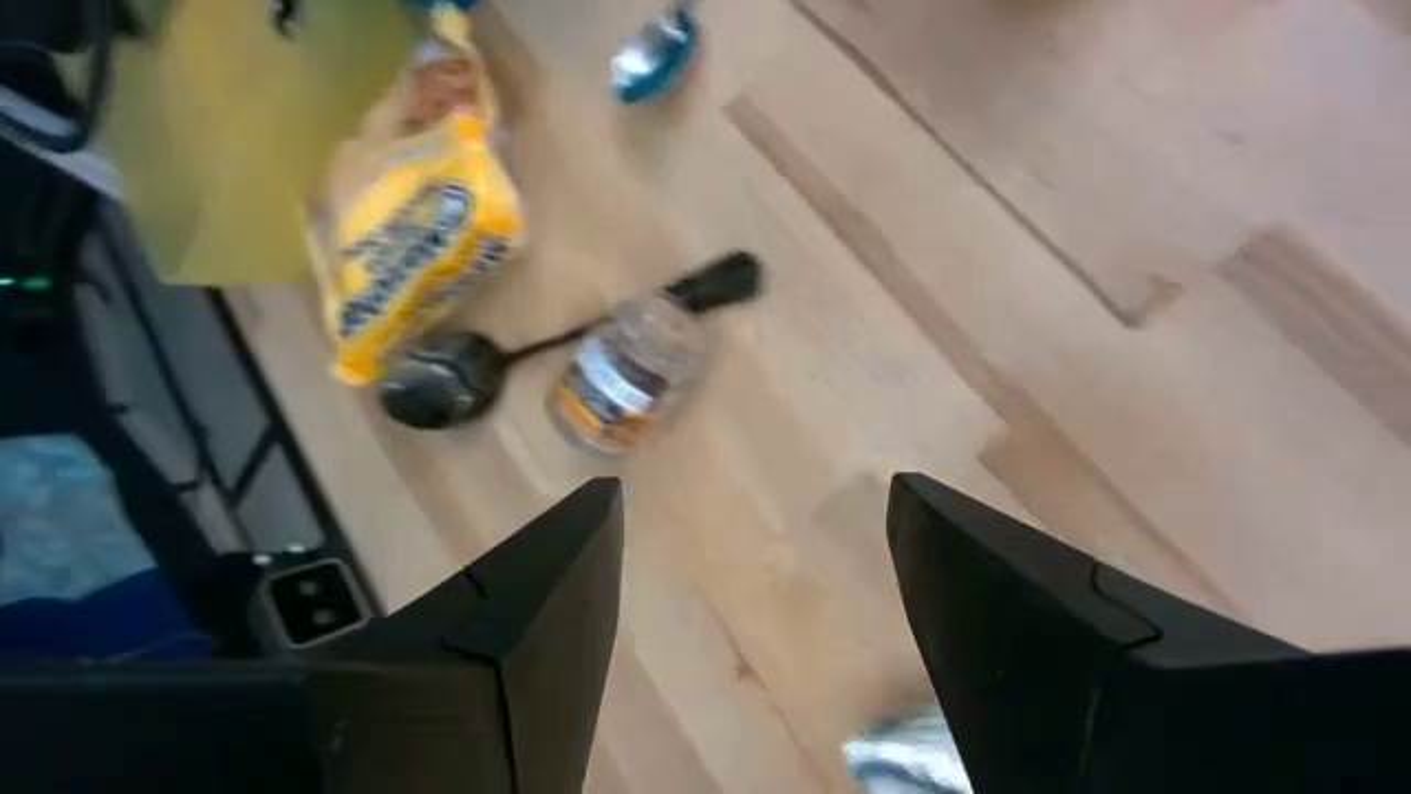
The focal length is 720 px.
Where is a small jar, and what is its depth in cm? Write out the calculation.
Location: (633, 367)
Edges: (575, 442), (678, 305)
Size in the image = √((678 − 575)² + (442 − 305)²) = 171 px
Actual size ≈ 6.4 cm
Depth = focal length × actual size ÷ size in the image = 720 × 6.4 ÷ 171 = 26.9 cm
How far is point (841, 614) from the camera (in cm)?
25.5
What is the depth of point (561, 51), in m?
0.31
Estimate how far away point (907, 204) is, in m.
0.24
